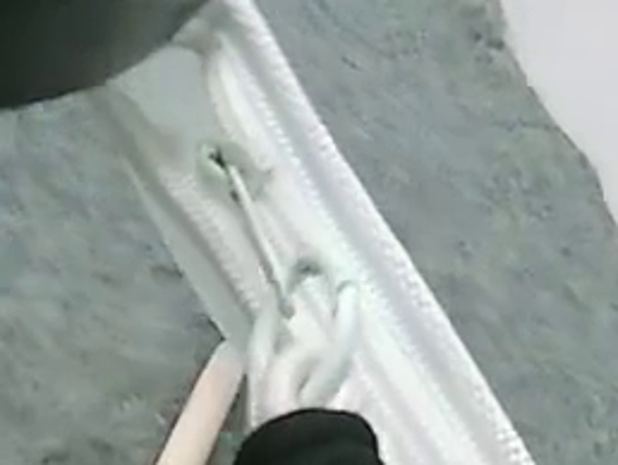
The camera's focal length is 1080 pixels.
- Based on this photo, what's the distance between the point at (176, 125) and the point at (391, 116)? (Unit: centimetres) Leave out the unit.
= 31.2
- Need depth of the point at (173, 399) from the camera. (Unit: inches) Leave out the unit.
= 12.8
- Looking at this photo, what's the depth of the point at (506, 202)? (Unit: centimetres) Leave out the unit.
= 48.4
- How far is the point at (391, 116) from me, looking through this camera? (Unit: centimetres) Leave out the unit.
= 48.0
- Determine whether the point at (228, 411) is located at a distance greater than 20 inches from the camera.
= No
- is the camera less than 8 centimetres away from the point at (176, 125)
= No
